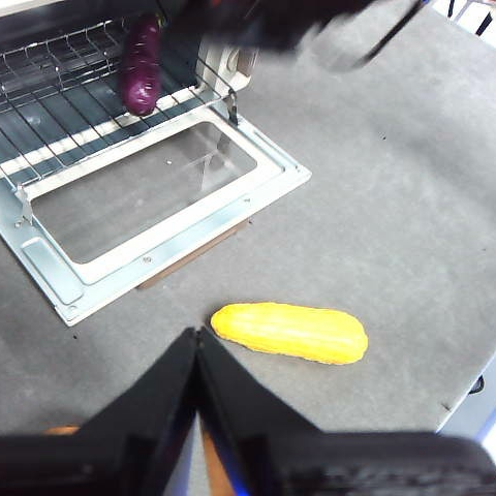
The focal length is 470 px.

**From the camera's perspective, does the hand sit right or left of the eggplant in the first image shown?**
right

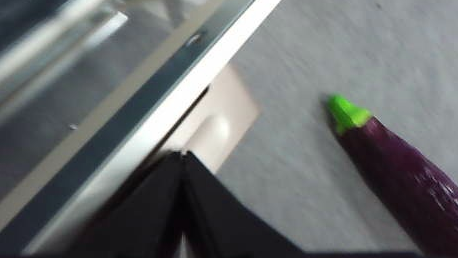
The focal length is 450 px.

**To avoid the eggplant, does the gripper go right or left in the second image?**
left

